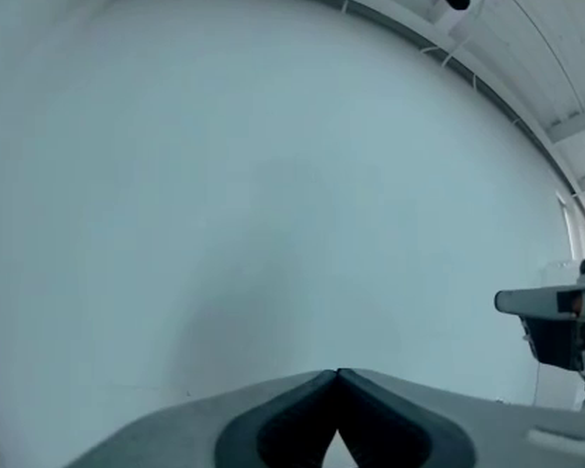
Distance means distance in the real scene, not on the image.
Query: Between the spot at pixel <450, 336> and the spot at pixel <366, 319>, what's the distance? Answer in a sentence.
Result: distance from the spot at pixel <450, 336> to the spot at pixel <366, 319> is roughly 35 centimetres
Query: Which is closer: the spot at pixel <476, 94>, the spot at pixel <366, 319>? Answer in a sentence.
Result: The nearer to the camera, of the spot at pixel <476, 94> and the spot at pixel <366, 319>, is the spot at pixel <366, 319>.
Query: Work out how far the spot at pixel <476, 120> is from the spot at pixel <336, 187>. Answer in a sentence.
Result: The segment joining the spot at pixel <476, 120> and the spot at pixel <336, 187> has a length of 123 centimetres.
